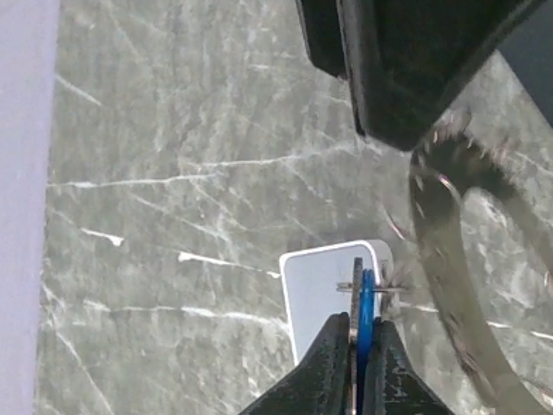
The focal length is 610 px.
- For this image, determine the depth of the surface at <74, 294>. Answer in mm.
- Looks like 550 millimeters.
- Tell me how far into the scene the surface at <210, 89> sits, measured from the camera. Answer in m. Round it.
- Roughly 0.46 meters.
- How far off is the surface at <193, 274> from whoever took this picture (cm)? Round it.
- It's 47 centimeters away.
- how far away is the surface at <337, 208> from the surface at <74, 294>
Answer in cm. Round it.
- Close to 27 centimeters.
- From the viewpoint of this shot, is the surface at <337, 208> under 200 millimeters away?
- Nope
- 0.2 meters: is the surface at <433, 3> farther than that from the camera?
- Nope
